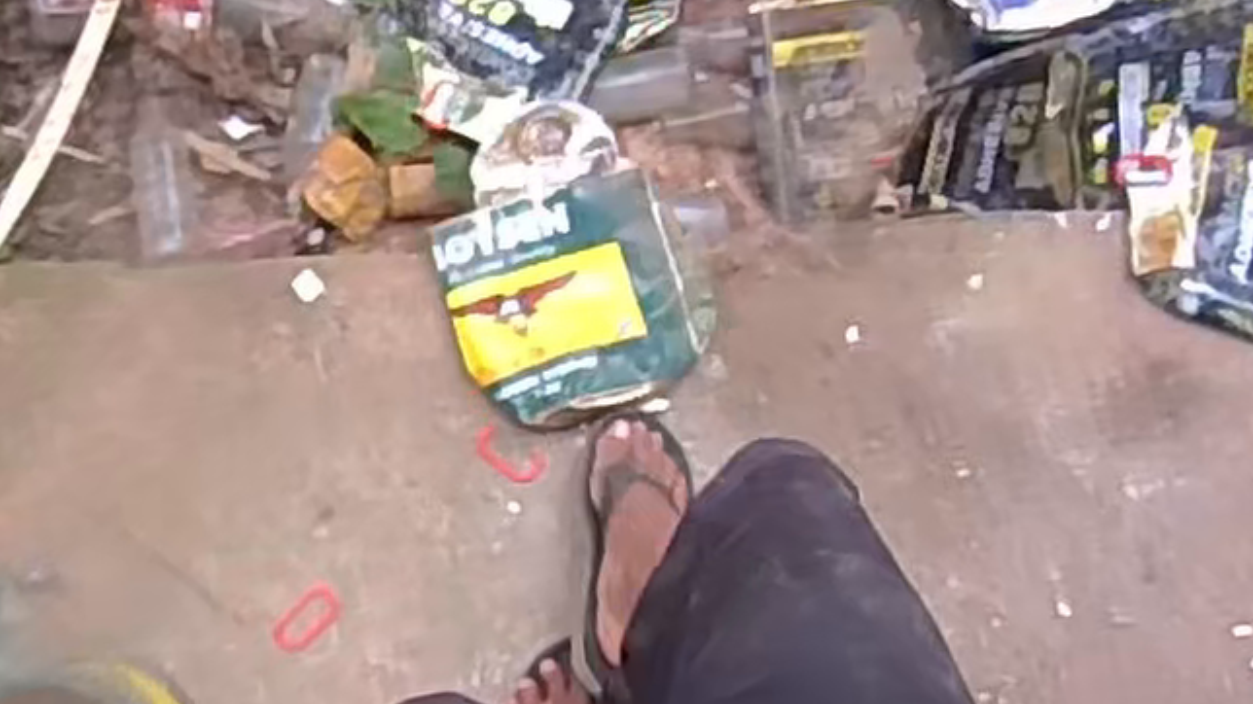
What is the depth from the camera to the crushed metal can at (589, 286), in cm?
134.5
